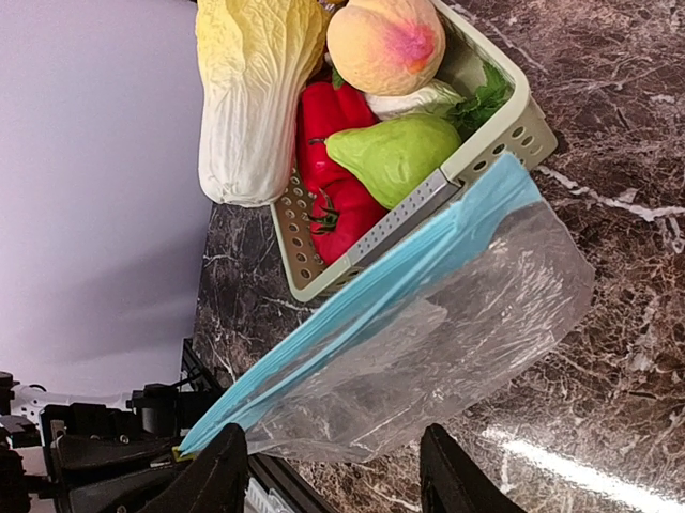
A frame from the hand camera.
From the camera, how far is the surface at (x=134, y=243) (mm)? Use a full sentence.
The surface at (x=134, y=243) has a depth from the camera of 630 mm.
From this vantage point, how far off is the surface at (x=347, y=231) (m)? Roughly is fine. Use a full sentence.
In camera coordinates, the surface at (x=347, y=231) has a depth of 0.25 m.
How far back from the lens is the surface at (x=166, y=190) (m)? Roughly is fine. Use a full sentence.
From the viewpoint of this photo, the surface at (x=166, y=190) is 0.65 m away.
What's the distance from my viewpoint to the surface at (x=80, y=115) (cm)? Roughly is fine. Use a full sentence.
Relative to the camera, the surface at (x=80, y=115) sits at a depth of 53 cm.
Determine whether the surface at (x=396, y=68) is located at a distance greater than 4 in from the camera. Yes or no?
yes
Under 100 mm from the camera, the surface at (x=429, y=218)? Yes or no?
no
